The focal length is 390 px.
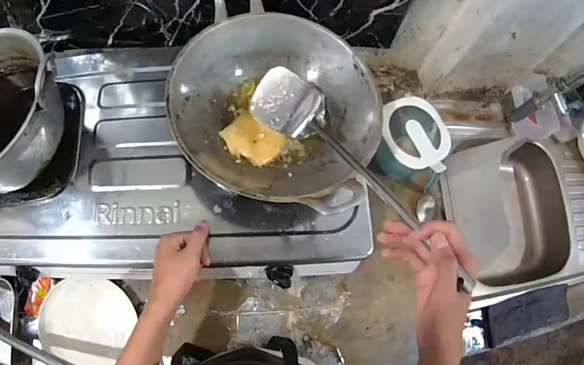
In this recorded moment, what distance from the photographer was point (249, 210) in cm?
54.9

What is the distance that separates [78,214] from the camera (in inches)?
20.07

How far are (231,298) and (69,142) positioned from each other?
0.377m

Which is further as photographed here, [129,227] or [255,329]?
[255,329]

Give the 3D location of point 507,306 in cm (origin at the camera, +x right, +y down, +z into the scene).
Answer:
(45.9, 24.9, 68.3)

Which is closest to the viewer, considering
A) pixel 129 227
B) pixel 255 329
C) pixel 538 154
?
pixel 129 227

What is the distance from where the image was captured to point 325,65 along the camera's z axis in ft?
1.895

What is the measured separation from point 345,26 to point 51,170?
0.561m

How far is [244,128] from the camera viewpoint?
547mm

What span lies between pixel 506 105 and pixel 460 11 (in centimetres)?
30.4

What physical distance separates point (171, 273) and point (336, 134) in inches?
11.91

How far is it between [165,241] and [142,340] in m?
0.135

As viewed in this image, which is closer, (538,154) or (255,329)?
(255,329)

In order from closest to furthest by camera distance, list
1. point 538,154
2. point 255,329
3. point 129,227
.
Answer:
point 129,227 → point 255,329 → point 538,154

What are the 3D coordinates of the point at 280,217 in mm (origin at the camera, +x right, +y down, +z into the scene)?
(-16, 50, 551)

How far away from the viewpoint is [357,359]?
61.7 cm

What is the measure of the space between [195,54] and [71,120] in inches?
9.33

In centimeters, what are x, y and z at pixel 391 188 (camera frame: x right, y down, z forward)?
(19.8, 1.0, 74.6)

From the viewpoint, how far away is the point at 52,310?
0.552 meters

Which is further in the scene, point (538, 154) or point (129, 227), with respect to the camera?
point (538, 154)

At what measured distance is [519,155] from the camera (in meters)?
0.933

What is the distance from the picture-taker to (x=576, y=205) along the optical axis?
792 millimetres

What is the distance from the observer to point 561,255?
0.852 m
